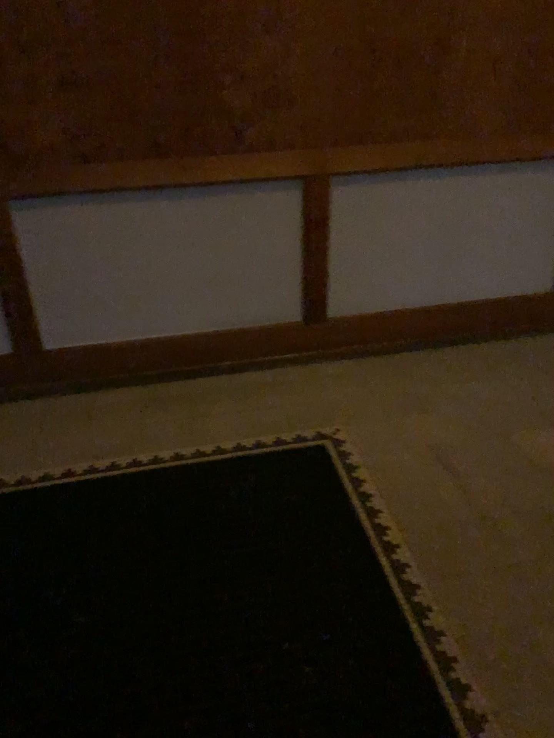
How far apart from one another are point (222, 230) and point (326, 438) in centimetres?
97

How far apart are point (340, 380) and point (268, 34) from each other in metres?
1.43

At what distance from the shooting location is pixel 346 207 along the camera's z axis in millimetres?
2648

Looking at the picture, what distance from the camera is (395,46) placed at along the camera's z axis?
2.34m

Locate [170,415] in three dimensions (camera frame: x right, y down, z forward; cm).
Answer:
(-44, 23, 258)

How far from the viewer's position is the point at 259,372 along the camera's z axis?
113 inches

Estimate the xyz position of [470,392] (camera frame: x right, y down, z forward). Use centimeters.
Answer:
(85, 14, 269)

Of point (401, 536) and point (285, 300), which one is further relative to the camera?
point (285, 300)

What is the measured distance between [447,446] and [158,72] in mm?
1750

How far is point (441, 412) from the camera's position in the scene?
2.56m

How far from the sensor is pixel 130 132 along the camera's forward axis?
231 cm

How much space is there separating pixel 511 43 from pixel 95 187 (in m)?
1.72

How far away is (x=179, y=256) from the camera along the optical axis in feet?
8.57

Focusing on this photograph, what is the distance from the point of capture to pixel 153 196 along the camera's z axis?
246cm

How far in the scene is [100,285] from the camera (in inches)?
103

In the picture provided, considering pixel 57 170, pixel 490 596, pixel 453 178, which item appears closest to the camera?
pixel 490 596

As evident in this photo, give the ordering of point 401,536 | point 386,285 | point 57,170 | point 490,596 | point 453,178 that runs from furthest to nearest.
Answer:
point 386,285, point 453,178, point 57,170, point 401,536, point 490,596

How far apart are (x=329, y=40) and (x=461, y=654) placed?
2.09 m

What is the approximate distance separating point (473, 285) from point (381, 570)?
1.62 meters

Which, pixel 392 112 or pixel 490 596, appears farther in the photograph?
pixel 392 112

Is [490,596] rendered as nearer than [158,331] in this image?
Yes

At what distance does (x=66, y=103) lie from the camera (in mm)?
2219

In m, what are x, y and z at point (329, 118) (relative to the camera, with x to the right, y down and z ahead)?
(0.21, -0.96, 2.42)
